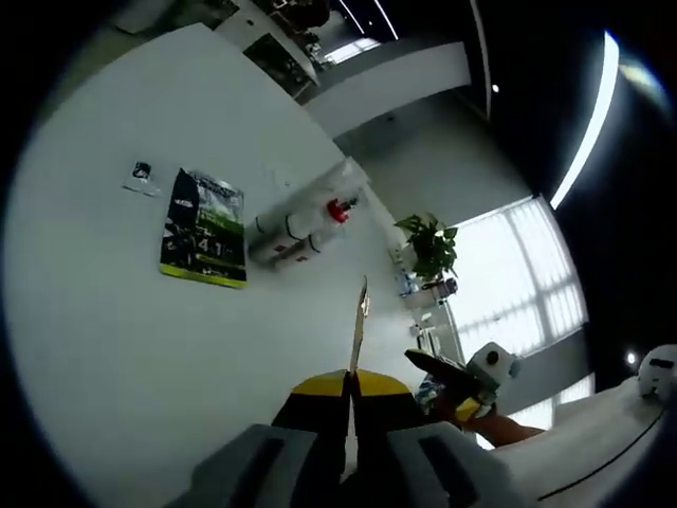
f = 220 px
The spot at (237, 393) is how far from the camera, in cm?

19.2 cm

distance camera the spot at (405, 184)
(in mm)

2705 mm

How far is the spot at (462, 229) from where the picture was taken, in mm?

2383 mm

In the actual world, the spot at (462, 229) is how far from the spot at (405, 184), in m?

0.931 m

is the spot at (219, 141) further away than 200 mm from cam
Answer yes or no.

yes

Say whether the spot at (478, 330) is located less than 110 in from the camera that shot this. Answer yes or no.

yes

